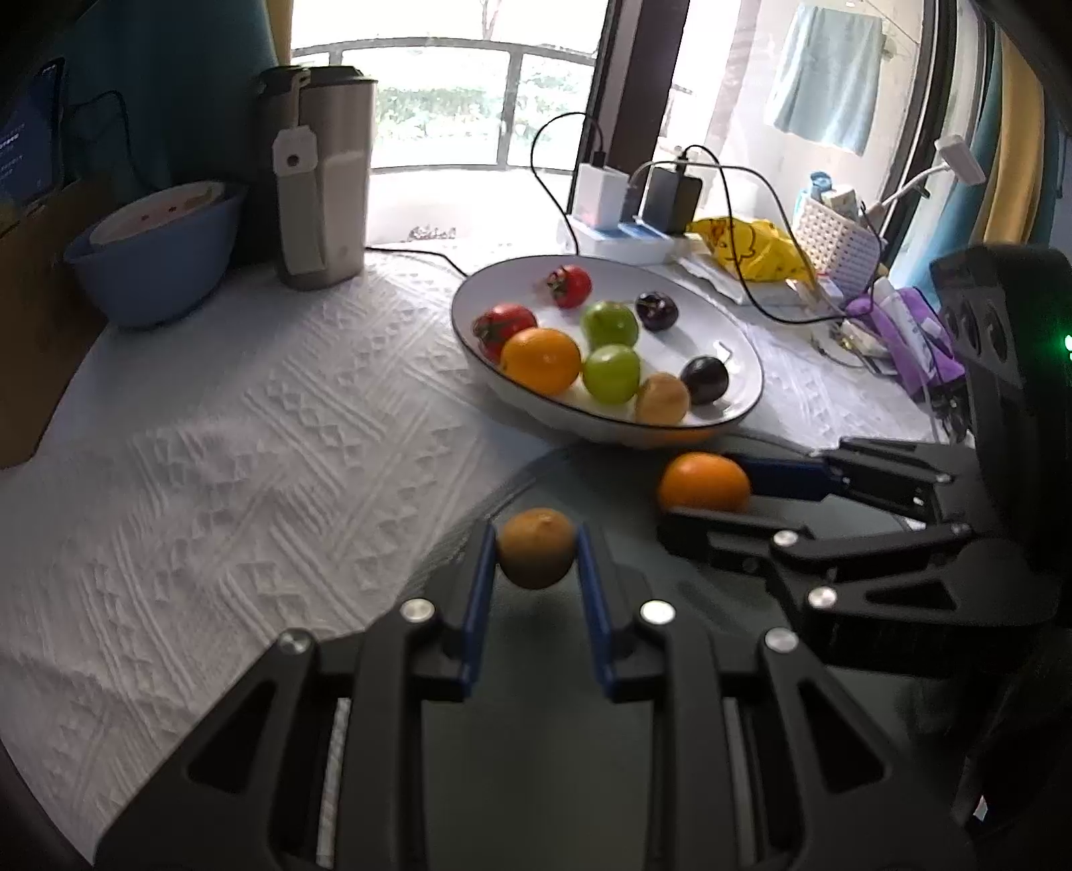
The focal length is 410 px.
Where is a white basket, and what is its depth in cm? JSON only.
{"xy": [843, 249], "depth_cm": 32.9}
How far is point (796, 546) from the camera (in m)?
0.094
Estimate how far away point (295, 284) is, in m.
0.249
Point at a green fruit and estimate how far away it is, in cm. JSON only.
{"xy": [612, 367], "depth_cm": 18.3}
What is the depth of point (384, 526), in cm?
14.5
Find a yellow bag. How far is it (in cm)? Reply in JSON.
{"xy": [768, 255], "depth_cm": 30.4}
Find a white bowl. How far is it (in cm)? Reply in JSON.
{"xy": [705, 327], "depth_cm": 25.1}
